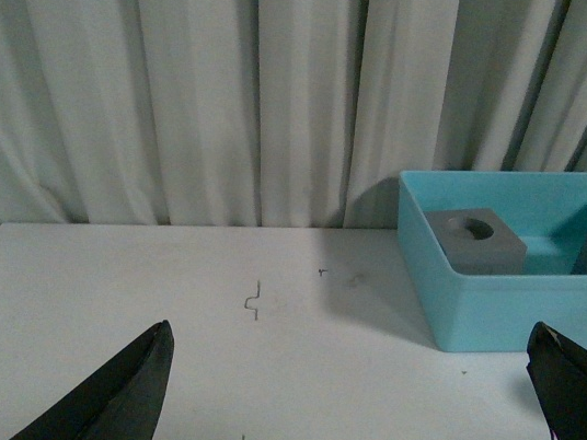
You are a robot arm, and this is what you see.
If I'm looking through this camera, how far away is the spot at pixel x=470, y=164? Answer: Roughly 60.1 centimeters.
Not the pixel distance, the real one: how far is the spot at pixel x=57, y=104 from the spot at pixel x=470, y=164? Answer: Roughly 54.3 centimeters.
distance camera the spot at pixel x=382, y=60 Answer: Roughly 50.7 centimeters.
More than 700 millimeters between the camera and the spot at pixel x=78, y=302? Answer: No.
